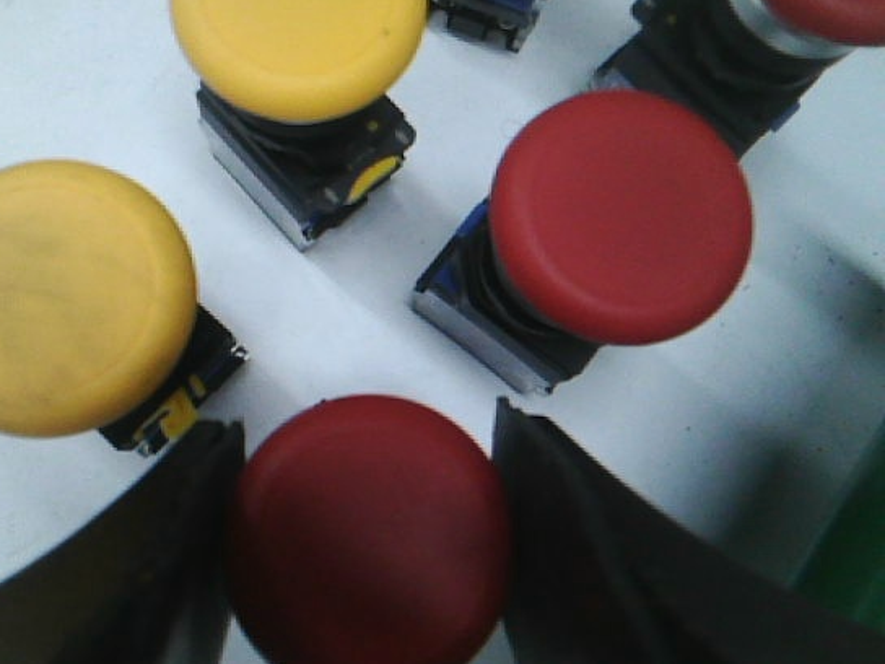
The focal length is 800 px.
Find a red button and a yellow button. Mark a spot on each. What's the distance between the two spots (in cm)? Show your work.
Red button: pixel (370, 529), depth ≈ 10.2 cm
Yellow button: pixel (51, 290), depth ≈ 10.6 cm
Difference across the image ≈ 5.2 cm
Depth difference = 10.6 − 10.2 = 0.4 cm
Distance = √(difference across the image² + depth difference²) = √(5.2² + 0.4²) = 5.2 cm
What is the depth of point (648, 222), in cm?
11.4
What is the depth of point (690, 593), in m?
0.07
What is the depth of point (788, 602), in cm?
7.4
